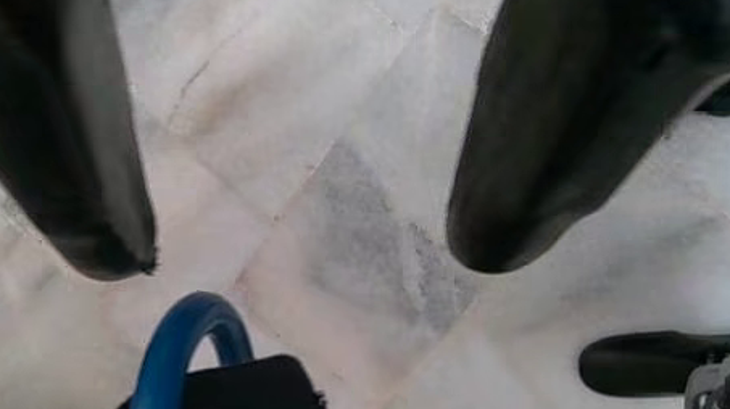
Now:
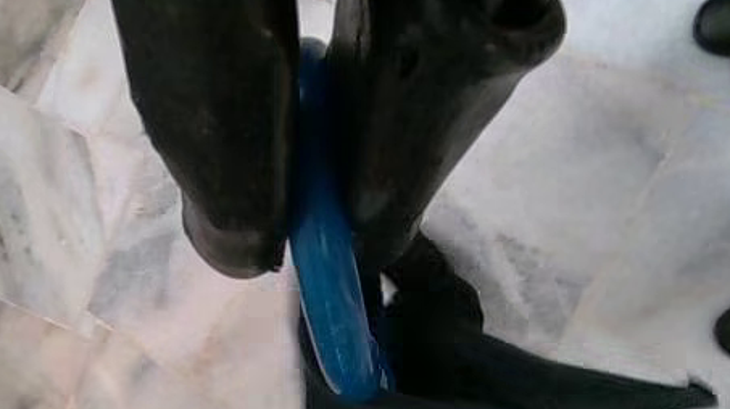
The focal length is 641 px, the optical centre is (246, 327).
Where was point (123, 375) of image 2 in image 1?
[25, 281]
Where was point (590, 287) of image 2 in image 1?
[482, 293]
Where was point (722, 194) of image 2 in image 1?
[618, 233]
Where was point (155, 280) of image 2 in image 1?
hidden
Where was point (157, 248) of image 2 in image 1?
hidden
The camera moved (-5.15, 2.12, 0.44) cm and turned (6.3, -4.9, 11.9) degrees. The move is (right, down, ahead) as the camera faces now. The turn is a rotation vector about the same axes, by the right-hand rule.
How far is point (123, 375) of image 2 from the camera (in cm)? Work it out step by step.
Same point in image 1: (25, 281)
Lens distortion: small
With the camera's turn undone = (25, 281) rotated by (-6.3, 4.9, -11.9) degrees = (87, 391)
Parallax in x = 87 - 123 = -36 px
Pixels from centre = 87 - 246 = -159 px
Depth = (focal length * move right - pixels from centre * move ahead) / parallax = (641 * (-5.15) - (-159) * 0.44) / (-36) = (-3301.15 - (-69.96)) / (-36) = -3231.19 / (-36) = 89.8 cm
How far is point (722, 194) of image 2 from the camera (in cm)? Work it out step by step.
Same point in image 1: (618, 233)
Lens distortion: too large to triangulate
Estimated depth ≈ 58.8 cm
